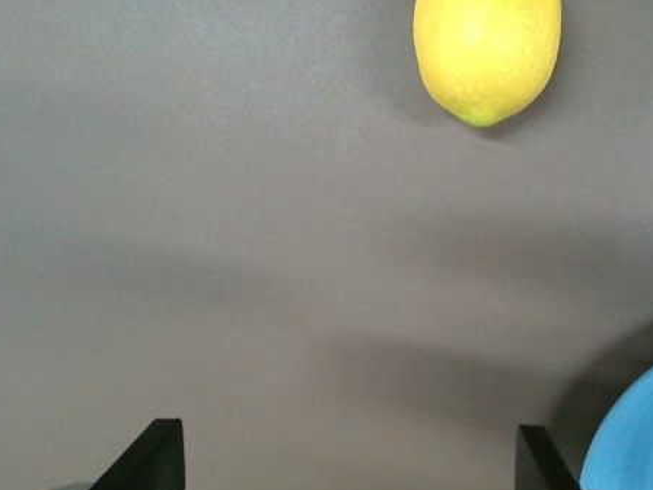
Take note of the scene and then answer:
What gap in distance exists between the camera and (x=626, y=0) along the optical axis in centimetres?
25.7

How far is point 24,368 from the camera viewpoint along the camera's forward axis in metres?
0.36

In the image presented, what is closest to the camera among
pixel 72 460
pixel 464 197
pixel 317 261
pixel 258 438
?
pixel 464 197

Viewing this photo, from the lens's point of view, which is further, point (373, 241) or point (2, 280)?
point (2, 280)

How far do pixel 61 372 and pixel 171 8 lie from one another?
21.8 cm

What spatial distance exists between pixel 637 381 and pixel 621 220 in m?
0.08

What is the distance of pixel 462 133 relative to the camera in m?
0.28

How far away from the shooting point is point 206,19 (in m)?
0.30

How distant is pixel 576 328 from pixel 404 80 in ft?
0.52

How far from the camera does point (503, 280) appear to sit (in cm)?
29.2

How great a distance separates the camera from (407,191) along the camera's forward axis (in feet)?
0.96

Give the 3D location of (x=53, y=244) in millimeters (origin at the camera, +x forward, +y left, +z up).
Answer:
(337, 154, 1)

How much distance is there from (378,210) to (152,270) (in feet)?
0.43

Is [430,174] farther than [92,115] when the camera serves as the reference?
No

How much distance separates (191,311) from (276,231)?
0.07m

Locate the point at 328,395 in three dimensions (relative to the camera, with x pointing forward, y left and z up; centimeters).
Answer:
(32.2, -0.2, -8.5)

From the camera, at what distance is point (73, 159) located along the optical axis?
326mm

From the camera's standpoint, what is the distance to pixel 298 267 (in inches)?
12.29

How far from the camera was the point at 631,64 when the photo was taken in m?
0.26

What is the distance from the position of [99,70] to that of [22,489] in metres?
0.26

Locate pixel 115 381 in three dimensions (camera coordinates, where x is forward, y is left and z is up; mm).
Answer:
(346, 123, -80)

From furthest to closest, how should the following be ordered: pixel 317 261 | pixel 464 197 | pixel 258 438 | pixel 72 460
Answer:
1. pixel 72 460
2. pixel 258 438
3. pixel 317 261
4. pixel 464 197

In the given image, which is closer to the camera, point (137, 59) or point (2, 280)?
point (137, 59)
